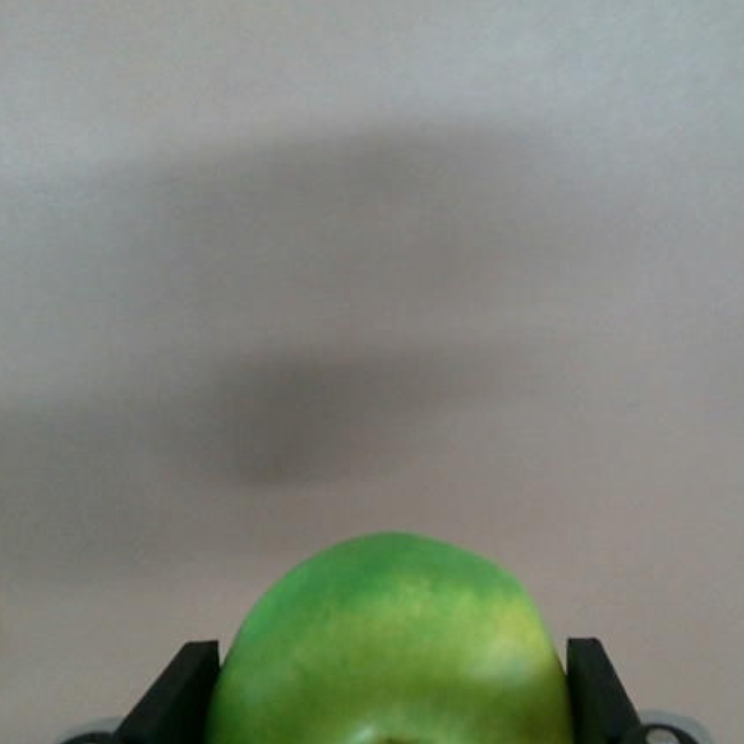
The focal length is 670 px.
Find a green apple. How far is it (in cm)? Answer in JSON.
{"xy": [392, 689], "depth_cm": 12.6}
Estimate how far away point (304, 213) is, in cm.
35.9
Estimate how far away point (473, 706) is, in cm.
12.7
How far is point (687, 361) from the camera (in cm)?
38.2
